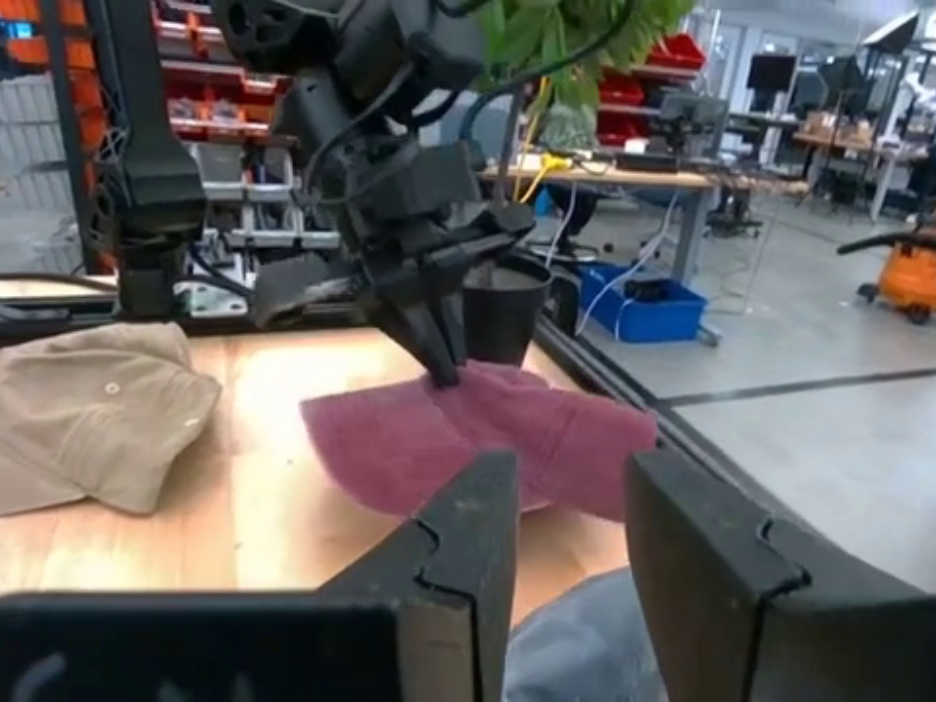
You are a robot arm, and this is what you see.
The off-center distance of the hat at (69,428) from the gripper centerline is 271 millimeters left.
Only counting the approach direction, the hat at (69,428) is forward of the fingertip plane by 235 millimeters.
